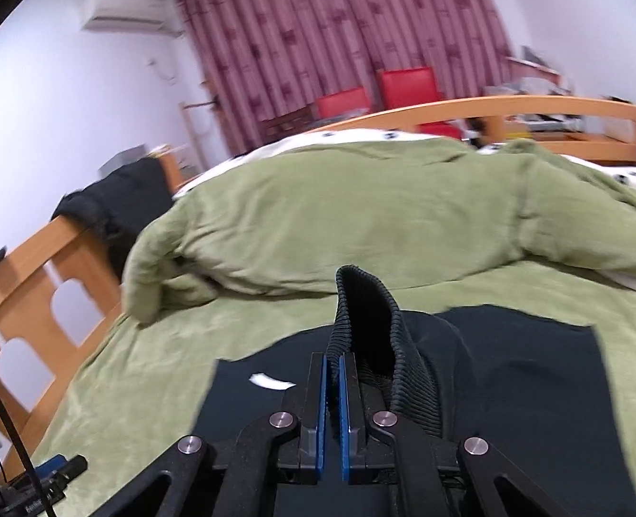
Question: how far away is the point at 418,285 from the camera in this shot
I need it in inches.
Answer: about 17.8 in

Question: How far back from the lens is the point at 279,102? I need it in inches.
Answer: about 78.7 in

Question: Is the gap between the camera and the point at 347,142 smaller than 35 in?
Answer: yes

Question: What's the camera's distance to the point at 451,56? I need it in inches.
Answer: about 61.8 in

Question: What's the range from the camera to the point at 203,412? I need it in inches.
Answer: about 13.4 in

